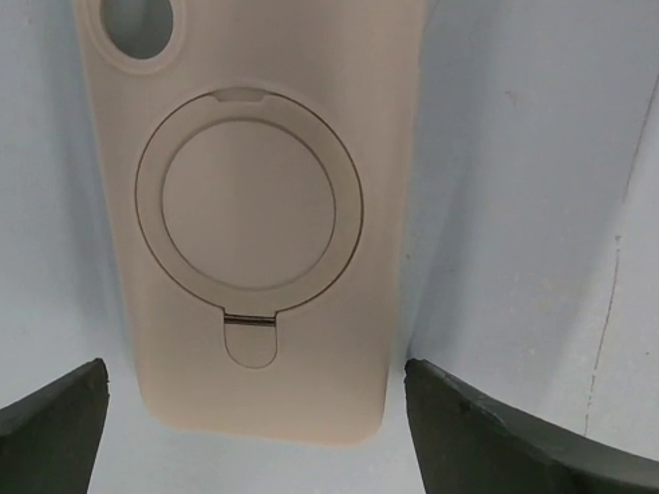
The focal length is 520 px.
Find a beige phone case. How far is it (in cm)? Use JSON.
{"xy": [253, 134], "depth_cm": 12.0}
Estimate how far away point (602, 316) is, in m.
0.134
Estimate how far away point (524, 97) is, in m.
0.114
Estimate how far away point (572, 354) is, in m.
0.140
